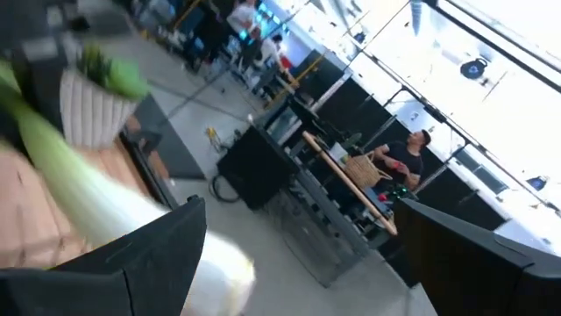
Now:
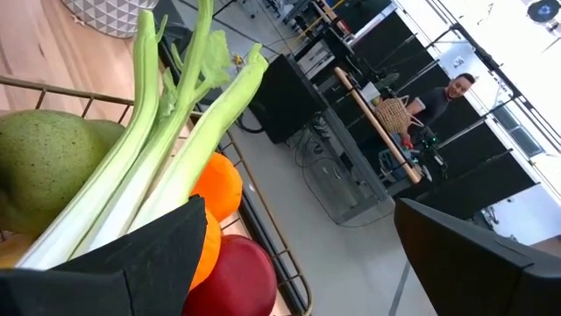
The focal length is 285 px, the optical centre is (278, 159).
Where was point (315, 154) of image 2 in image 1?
[294, 216]
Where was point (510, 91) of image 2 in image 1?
[462, 139]
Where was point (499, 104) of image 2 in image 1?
[458, 147]
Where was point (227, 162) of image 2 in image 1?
hidden
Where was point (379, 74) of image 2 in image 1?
[344, 134]
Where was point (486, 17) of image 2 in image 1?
[429, 75]
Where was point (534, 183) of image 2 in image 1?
[504, 221]
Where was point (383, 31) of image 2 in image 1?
[342, 95]
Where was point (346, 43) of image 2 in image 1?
[310, 109]
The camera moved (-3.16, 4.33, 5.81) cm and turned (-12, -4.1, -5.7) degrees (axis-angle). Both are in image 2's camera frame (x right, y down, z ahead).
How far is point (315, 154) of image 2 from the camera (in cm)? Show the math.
In image 1: (294, 216)
Lens distortion: small
Corrected for the turn = (294, 216) rotated by (12, 4.1, 5.7) degrees = (311, 158)
Disparity in x = 311 - 315 = -4 px, too small to triangulate
Depth: about 298.9 cm
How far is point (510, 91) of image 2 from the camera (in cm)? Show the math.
In image 1: (462, 139)
Lens distortion: small
Corrected for the turn = (462, 139) rotated by (12, 4.1, 5.7) degrees = (503, 96)
Disparity in x = 503 - 510 = -7 px, too small to triangulate
Depth: about 322.1 cm
